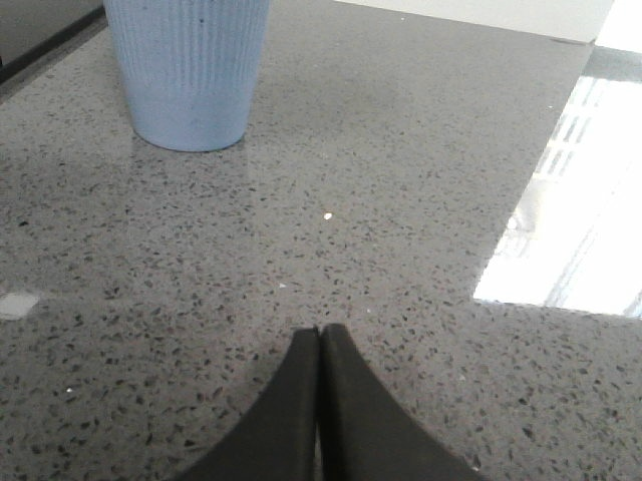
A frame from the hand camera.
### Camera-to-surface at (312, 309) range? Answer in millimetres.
167

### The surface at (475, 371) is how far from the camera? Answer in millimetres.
157

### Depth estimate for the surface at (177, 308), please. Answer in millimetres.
158

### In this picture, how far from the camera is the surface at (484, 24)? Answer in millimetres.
559

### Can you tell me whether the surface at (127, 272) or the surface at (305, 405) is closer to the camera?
surface at (305, 405)

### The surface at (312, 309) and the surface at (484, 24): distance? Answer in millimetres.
504

